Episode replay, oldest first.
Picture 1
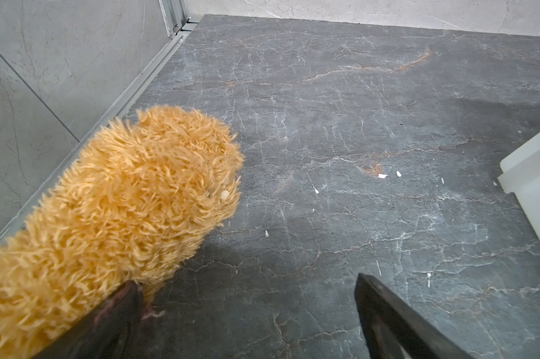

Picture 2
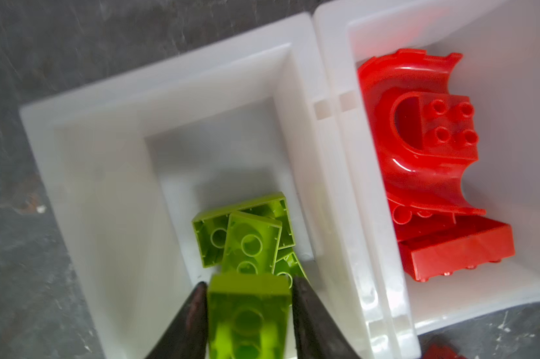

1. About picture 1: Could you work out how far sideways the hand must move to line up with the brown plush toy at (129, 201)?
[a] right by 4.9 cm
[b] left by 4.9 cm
[b] left by 4.9 cm
